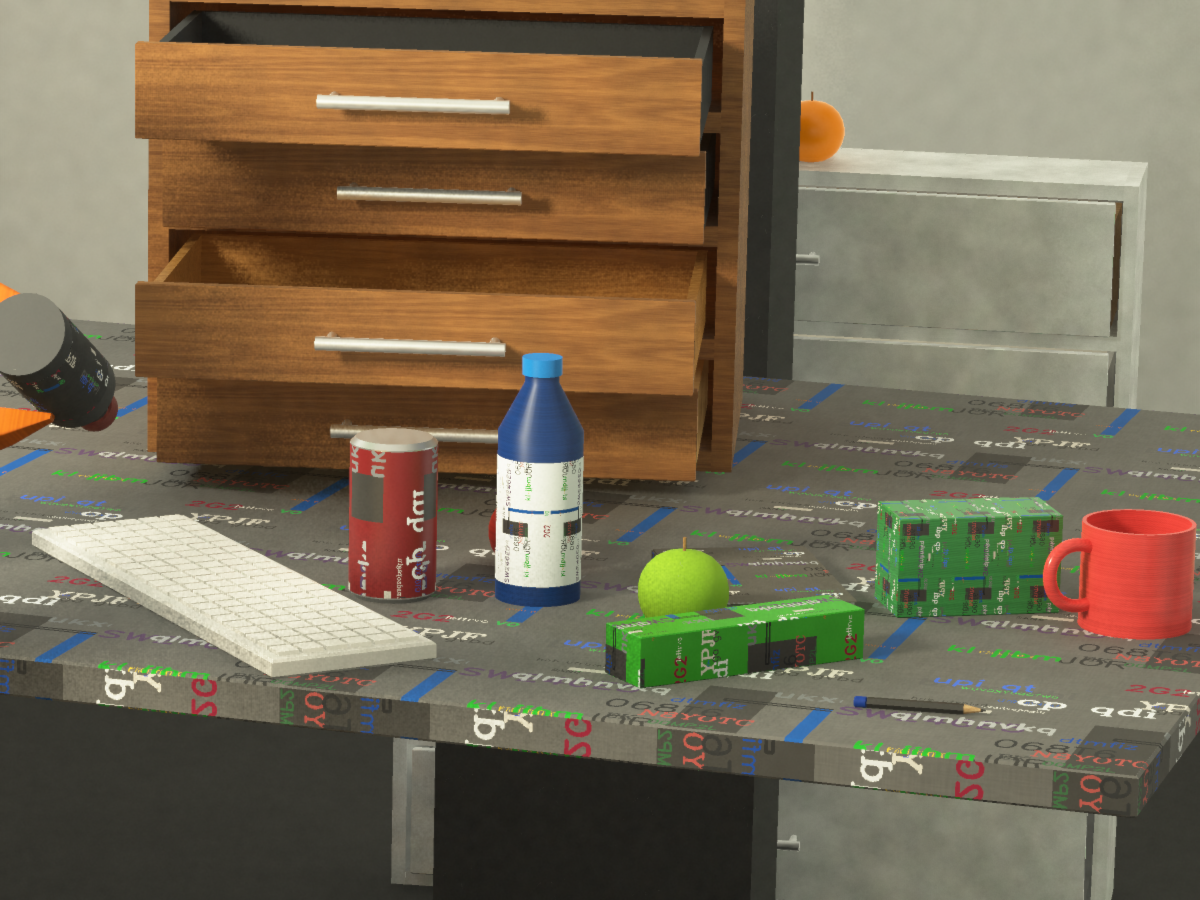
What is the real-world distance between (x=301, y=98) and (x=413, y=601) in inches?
17.07

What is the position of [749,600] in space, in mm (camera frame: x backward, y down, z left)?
(-3636, 112, -111)

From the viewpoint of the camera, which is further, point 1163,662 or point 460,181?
point 460,181

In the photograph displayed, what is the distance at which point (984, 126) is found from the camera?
6.279 meters

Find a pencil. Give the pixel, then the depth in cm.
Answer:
[914, 705], 338.7 cm

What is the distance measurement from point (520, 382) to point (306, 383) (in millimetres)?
222

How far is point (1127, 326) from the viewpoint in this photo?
5.285 metres

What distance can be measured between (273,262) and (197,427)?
8.61 inches

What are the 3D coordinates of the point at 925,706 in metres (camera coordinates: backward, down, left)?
(-3.386, 0.178, -0.226)

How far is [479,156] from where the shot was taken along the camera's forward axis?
3979 mm

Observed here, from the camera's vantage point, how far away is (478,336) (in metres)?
3.861

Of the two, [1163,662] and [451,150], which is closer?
[1163,662]

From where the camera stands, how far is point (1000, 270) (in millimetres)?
5284

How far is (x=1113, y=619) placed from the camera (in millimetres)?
3604

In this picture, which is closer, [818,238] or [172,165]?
[172,165]

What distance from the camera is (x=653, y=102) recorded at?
3.809m

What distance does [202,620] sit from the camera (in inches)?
139.21

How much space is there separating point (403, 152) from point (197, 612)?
0.572 metres
